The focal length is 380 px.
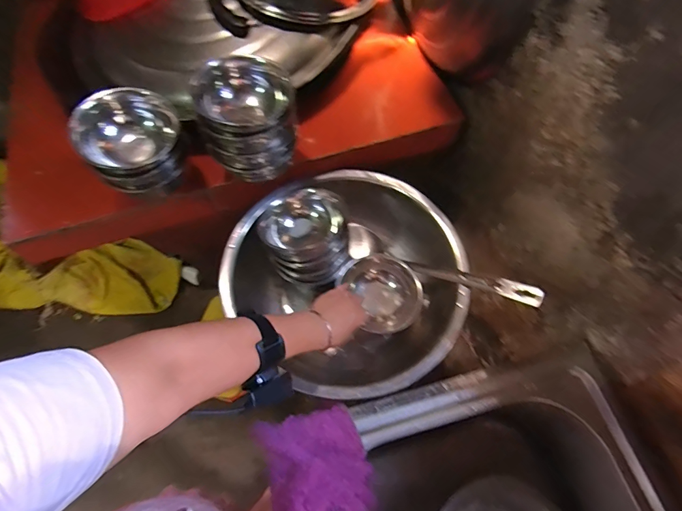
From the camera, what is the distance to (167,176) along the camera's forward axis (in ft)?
1.81

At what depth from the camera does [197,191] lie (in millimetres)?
638

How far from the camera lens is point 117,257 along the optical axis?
1.33 meters

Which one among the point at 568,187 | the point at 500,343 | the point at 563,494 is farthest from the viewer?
the point at 500,343

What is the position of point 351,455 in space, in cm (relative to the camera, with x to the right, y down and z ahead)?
(1.2, 25.4, 48.3)

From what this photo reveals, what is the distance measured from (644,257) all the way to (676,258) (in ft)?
0.12

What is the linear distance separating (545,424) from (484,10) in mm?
653

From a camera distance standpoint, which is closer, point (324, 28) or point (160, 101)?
point (160, 101)

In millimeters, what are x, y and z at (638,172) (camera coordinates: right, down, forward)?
(320, -90, 416)

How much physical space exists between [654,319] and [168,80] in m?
0.86

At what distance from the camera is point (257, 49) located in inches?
27.46

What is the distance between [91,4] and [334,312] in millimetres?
804

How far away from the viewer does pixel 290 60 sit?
2.384 ft

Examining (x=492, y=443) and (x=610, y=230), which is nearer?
(x=610, y=230)

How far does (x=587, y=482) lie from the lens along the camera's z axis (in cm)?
59.0

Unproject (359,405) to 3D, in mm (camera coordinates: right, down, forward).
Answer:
(24, 203, 518)

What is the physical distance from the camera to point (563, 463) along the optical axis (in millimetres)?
620

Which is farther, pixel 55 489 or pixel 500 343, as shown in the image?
pixel 500 343

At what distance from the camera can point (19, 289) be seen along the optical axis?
122.7 cm

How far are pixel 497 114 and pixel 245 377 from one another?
1.827 ft

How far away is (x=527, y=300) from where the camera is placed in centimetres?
52.3

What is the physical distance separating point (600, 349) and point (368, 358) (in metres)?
0.34

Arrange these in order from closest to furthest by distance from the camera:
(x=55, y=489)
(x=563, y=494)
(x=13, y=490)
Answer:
(x=13, y=490) → (x=55, y=489) → (x=563, y=494)
